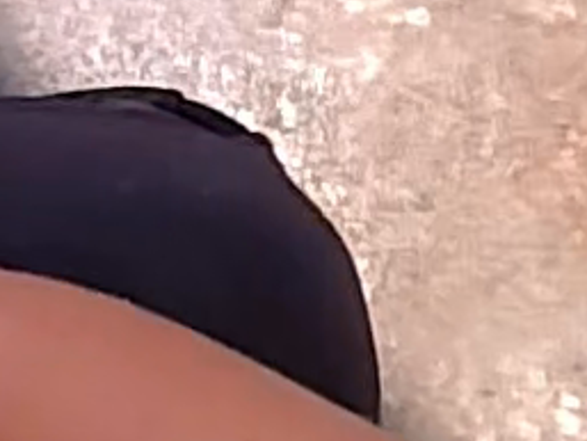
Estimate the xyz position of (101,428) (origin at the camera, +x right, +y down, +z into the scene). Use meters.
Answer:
(-0.038, 0.041, 0.284)

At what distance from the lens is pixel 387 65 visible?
82.1 centimetres

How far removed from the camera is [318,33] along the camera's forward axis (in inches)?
32.45

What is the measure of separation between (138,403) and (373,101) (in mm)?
541

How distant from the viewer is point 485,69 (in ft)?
2.70

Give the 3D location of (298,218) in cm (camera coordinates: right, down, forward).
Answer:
(0.1, -0.1, 42.2)

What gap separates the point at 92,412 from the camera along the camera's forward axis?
285 mm

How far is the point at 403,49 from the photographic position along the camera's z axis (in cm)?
82.3

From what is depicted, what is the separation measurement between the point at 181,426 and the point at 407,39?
0.56 metres

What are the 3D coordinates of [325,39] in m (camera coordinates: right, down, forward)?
(0.018, -0.103, 0.822)

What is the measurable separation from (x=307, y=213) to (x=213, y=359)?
0.12 m

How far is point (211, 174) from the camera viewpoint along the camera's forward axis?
0.42 metres

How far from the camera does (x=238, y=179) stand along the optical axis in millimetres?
422

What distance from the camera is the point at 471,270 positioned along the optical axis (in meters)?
0.78

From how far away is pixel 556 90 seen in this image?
822 millimetres
